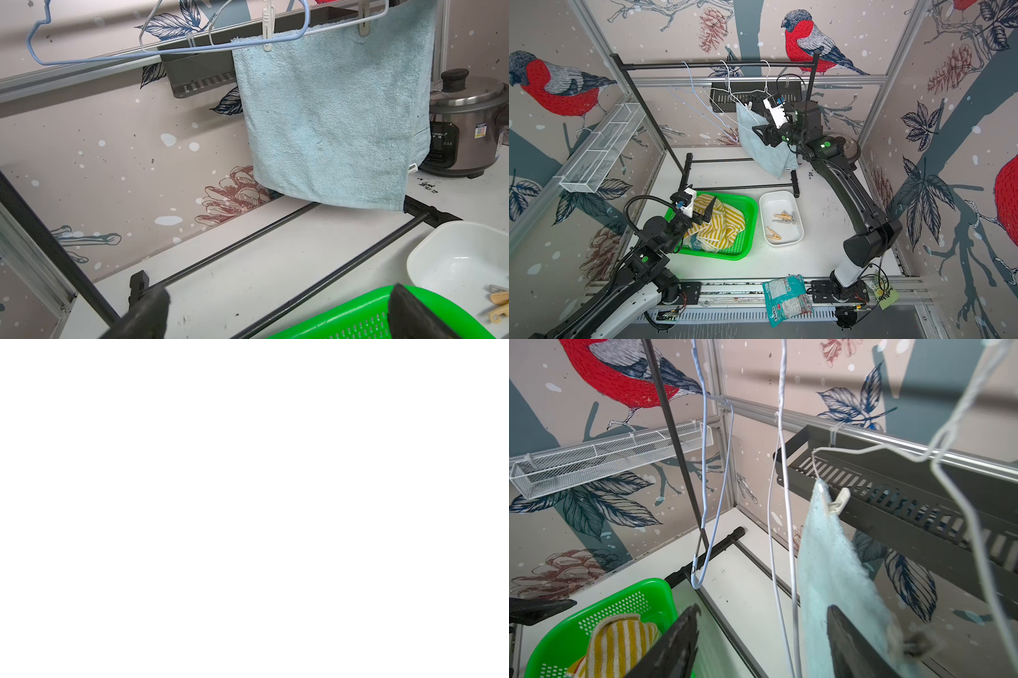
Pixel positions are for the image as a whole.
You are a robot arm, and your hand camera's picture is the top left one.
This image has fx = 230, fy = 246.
Before I pick it up, is the light-blue towel at [334, 112] wider than 400 mm? Write 1 for yes and 0 for no. -> 0
Give me the depth of the grey clothespin at [363, 14]. Tell me briefly. -> Looks like 325 mm.
At what distance from the camera does the white clothespin at [267, 20] appear? Tell me briefly. -> Roughly 348 mm.
The light-blue towel at [334, 112] is how far from the camera? Tell me briefly. -> It's 399 mm away.
